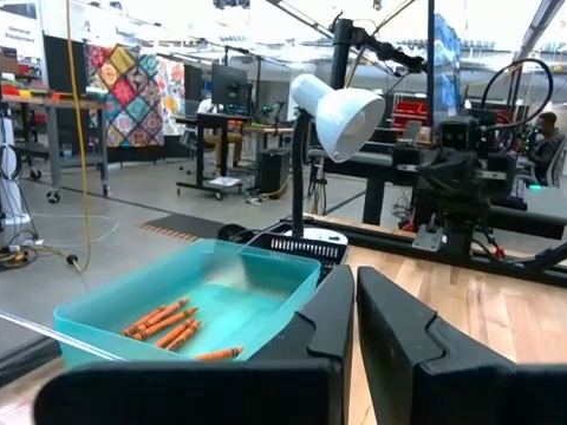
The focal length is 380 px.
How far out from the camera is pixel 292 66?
222.24 inches

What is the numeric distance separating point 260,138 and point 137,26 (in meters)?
2.702

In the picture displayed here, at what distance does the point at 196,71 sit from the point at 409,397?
6.377 metres

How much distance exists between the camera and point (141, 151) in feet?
19.886

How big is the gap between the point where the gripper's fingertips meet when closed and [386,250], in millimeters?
682

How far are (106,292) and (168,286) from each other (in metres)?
0.101

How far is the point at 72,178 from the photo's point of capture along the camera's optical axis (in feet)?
15.191

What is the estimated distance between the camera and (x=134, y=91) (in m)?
5.845

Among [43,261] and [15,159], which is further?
[15,159]

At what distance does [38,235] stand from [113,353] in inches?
126.76

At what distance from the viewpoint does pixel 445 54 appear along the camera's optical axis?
1.118 m

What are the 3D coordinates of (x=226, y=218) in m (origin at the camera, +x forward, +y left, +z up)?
(3.779, 0.543, -0.064)

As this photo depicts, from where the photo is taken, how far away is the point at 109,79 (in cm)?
558.4

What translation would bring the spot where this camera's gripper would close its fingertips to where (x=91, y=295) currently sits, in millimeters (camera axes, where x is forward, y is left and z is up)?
(302, 216, -65)

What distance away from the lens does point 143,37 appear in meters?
5.948

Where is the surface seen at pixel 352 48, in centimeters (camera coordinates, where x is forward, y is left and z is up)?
(114.3, -21.0, 49.4)

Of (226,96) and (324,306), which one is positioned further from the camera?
(226,96)

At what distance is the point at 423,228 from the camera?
0.845 meters

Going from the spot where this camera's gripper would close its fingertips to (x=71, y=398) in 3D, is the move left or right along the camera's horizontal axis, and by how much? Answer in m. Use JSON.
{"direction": "left", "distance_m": 0.041}

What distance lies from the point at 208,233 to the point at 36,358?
9.999 feet

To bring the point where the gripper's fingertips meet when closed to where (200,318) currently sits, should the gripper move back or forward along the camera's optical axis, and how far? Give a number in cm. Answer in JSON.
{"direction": "forward", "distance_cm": 37.8}

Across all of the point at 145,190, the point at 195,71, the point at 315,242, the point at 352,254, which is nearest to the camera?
the point at 315,242

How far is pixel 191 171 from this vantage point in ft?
18.180

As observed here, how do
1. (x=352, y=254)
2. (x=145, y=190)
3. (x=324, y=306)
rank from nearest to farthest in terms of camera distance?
(x=324, y=306) < (x=352, y=254) < (x=145, y=190)

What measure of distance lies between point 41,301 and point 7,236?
1099 mm

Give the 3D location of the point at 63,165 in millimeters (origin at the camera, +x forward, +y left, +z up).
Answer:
(4186, 2267, 483)

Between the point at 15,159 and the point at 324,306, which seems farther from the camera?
the point at 15,159
